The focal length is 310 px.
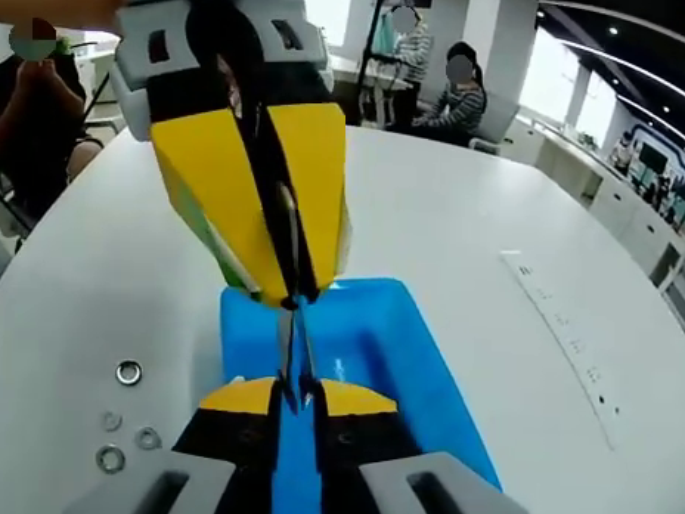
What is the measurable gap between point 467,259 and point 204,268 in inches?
11.43

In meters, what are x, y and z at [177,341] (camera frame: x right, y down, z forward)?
(-0.113, 0.061, 0.191)

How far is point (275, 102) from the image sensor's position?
7.5cm

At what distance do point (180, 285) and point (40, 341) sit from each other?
0.430 ft

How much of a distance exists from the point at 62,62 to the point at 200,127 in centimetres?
130.6

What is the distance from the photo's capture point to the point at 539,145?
7.822ft

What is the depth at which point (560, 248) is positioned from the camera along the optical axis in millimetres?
454

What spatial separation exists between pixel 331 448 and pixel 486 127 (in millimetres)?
2351

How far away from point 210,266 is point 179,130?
211 millimetres

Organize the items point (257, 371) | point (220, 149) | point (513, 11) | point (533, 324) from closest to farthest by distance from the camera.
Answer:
point (220, 149)
point (257, 371)
point (533, 324)
point (513, 11)

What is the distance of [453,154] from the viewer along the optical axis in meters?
0.701

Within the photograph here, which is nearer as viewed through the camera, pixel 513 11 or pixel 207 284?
pixel 207 284

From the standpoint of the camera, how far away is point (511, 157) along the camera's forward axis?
2746 millimetres

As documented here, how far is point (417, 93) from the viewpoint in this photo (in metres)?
2.234

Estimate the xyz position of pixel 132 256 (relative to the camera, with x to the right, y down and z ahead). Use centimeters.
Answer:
(-18.8, 0.2, 23.6)

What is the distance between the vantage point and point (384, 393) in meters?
0.201

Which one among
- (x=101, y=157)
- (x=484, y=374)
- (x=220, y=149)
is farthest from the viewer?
(x=101, y=157)

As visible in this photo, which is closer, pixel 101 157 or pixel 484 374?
pixel 484 374

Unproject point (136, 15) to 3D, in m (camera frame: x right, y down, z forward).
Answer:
(-0.075, -0.092, 0.071)

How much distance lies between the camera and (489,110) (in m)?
1.868

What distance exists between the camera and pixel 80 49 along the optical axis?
2255 millimetres

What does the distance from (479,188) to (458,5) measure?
453.5 centimetres

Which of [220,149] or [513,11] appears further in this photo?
[513,11]
